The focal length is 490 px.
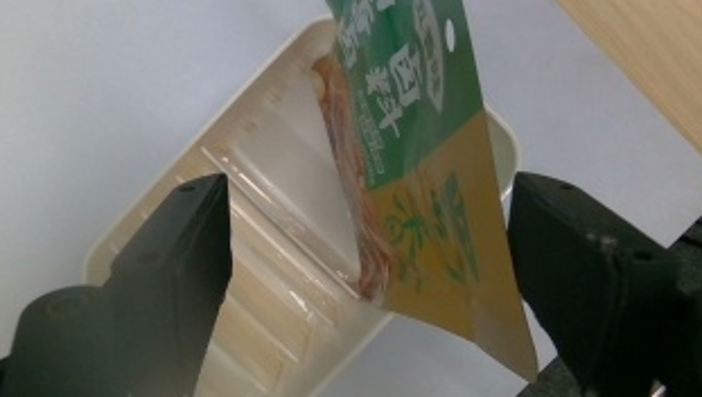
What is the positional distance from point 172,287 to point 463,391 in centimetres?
31.9

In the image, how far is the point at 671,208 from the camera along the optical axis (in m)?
0.354

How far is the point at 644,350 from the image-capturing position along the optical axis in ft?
0.232

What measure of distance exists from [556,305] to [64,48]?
1.157ft

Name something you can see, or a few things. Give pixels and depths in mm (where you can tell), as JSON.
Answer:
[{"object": "tray", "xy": [278, 289], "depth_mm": 335}, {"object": "packet", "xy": [400, 100]}]

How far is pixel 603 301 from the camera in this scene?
7.0cm

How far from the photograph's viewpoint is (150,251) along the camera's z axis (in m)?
0.072

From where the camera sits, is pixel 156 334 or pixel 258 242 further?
pixel 258 242

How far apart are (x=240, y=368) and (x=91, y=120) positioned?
199mm

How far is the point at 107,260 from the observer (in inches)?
11.26

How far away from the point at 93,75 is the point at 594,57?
348mm

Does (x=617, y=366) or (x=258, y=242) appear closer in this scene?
(x=617, y=366)

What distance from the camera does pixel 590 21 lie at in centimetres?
36.5

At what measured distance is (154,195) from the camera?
288 millimetres

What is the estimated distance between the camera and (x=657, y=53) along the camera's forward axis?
0.372 m

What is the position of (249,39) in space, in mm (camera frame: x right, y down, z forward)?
(-70, -109, 328)

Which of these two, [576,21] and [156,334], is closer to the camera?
[156,334]

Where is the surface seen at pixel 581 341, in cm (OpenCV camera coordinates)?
(3.5, 2.2, 7.6)
